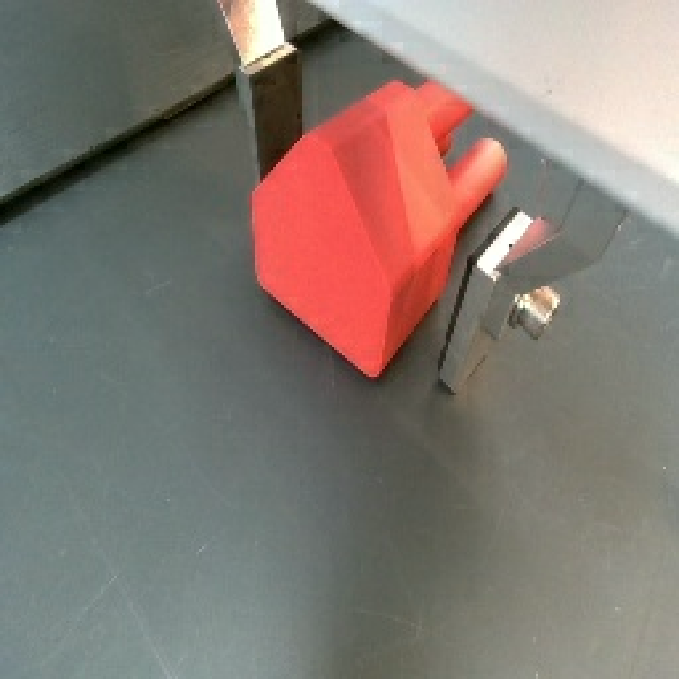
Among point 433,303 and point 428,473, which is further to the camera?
point 433,303

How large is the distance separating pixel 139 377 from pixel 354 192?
0.267 ft

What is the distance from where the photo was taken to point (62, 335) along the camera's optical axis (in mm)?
140

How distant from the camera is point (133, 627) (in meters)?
0.096

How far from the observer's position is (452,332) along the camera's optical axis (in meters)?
0.129

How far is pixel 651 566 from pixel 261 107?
15.2 centimetres

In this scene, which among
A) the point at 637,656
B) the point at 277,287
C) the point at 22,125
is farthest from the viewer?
the point at 22,125

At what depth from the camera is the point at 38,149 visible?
0.173 m

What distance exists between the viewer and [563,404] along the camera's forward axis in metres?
0.127

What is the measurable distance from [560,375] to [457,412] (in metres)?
0.037

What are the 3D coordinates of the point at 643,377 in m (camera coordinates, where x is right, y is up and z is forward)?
(0.100, -0.009, 0.131)

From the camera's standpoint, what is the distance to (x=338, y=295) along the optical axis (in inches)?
4.72

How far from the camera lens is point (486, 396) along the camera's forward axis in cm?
12.8

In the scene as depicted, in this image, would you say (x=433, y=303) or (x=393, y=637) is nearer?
(x=393, y=637)

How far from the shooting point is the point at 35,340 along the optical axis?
0.139 meters

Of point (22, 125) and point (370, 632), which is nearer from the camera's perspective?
point (370, 632)

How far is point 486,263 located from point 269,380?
0.069 metres

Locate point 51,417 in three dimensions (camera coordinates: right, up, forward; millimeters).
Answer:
(-85, -17, 124)

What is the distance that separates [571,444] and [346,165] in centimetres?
8.8

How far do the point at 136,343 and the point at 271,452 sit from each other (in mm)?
57

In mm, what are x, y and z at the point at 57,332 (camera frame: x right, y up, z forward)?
(-94, 2, 141)

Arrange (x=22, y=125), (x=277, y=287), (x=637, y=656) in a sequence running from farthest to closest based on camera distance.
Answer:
1. (x=22, y=125)
2. (x=277, y=287)
3. (x=637, y=656)

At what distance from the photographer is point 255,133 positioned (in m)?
0.147
